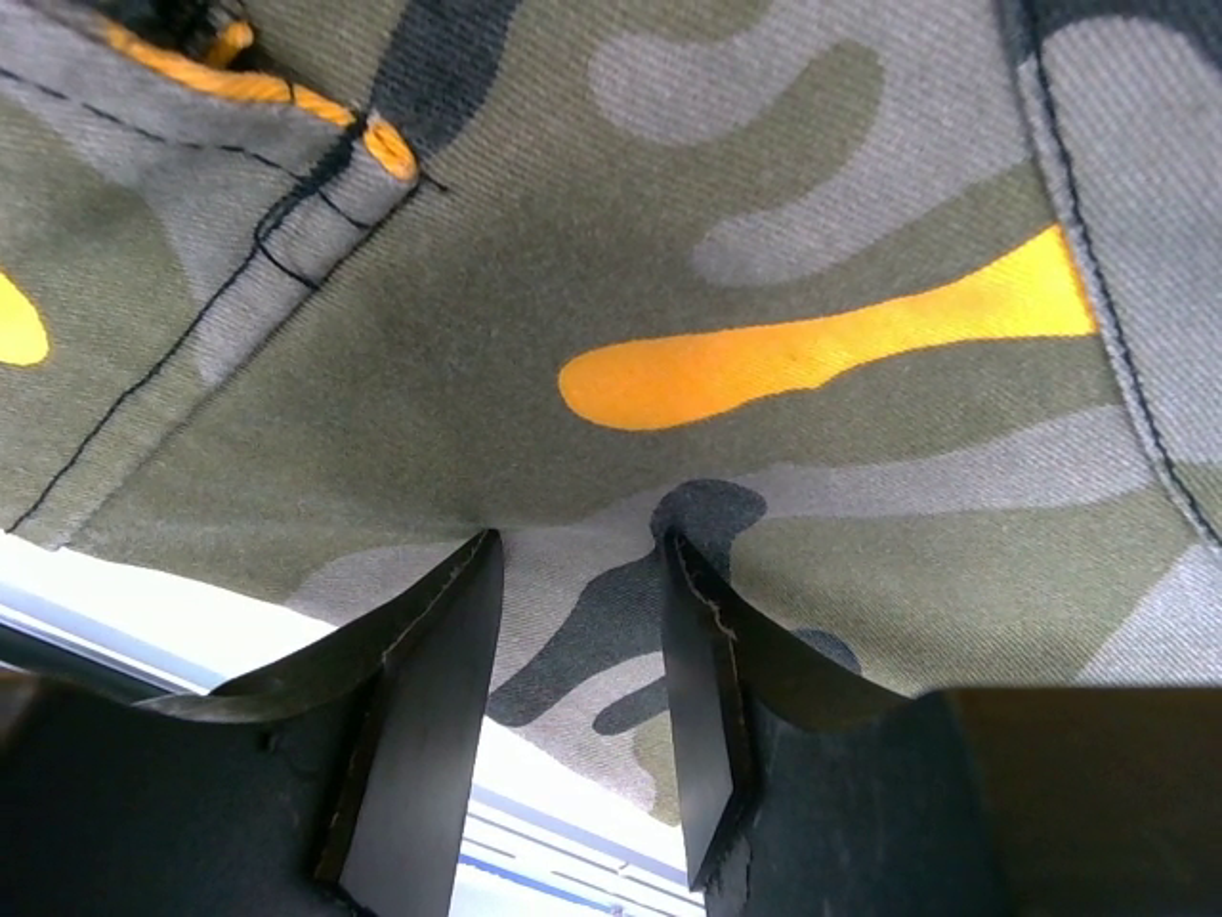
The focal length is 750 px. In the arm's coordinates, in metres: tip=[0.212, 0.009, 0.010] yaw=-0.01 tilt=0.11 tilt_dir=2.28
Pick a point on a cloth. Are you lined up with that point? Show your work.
Cloth: at (833, 287)
Going straight down, the gripper lands at: (579, 553)
Gap right in the picture ~ 0.032 m
Gap up in the picture ~ 0.073 m
Picture right, in the arm's axes = (cos(yaw), sin(yaw)) = (cos(-0.01), sin(-0.01)) = (1.000, -0.010)
Picture up, in the arm's axes = (-sin(yaw), cos(yaw)) = (0.010, 1.000)
Move = gap right * picture right + gap up * picture up = 0.032 * (1.000, -0.010) + 0.073 * (0.010, 1.000) = (0.033, 0.073) m
Goal = tip + move = (0.212, 0.009) + (0.033, 0.073) = (0.245, 0.082) m
Distance to move = sqrt(0.033**2 + 0.073**2) = 0.080 m
Lined up (within 0.02 m)? 0.080 >= 0.02, so no
